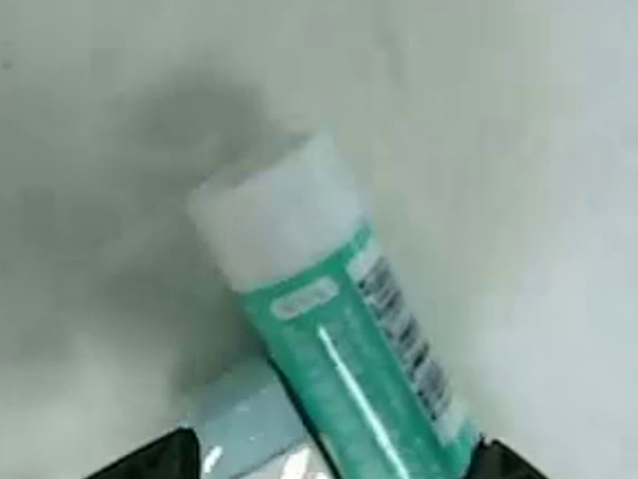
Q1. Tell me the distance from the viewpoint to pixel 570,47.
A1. 157 mm

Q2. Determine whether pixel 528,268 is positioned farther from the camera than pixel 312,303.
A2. yes

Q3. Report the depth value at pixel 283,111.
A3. 146 mm

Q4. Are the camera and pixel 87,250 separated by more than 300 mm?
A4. no

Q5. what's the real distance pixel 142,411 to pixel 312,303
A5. 34 mm

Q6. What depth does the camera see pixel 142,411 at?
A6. 148 mm

